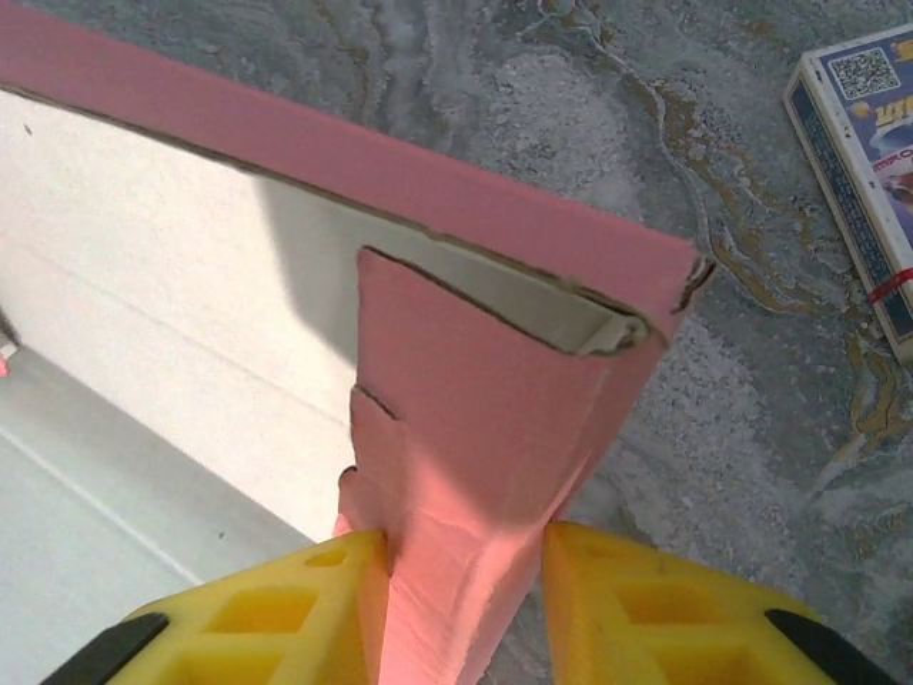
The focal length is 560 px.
lateral correction for the box at <848, 99> = Right
fingertip approach offset of the box at <848, 99> = 9.3 cm
